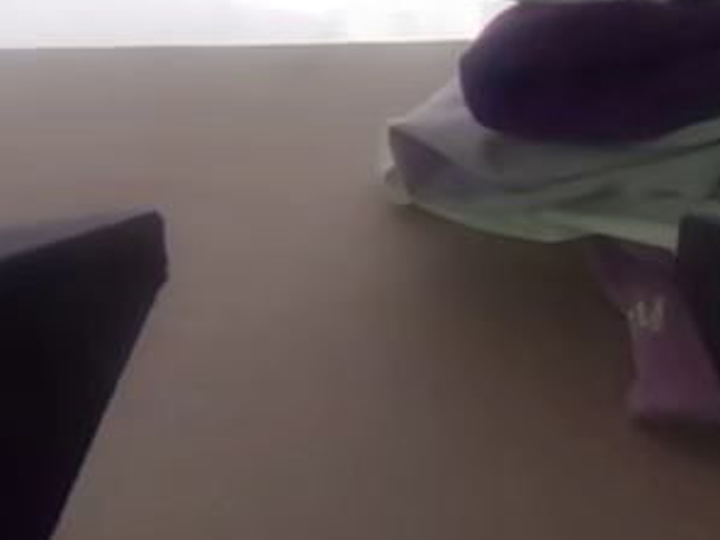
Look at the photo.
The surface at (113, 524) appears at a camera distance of 240 mm.
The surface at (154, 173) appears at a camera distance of 411 mm.
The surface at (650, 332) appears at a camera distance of 280 mm.
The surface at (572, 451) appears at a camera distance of 259 mm.
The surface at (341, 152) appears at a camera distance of 427 mm.
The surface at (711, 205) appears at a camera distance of 254 mm.
